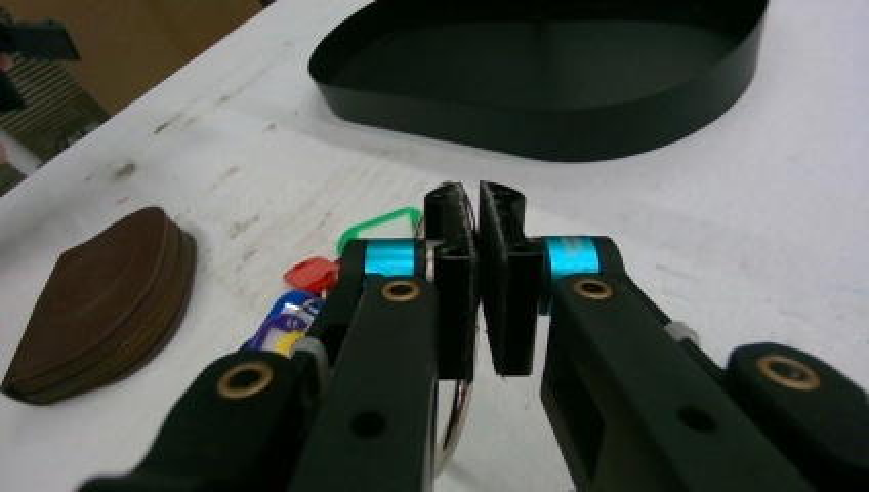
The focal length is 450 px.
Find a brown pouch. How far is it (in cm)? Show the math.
Position in the image: (107, 314)
Opposite edges: (66, 396), (159, 209)
Span in the image = √((159 − 66)² + (396 − 209)²) = 209 px
Actual span ≈ 10.8 cm
Distance = focal length × actual span / span in the image = 450 × 10.8 / 209 = 23.3 cm
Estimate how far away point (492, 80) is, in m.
0.29
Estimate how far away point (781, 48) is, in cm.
21.8
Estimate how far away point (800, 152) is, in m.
0.17
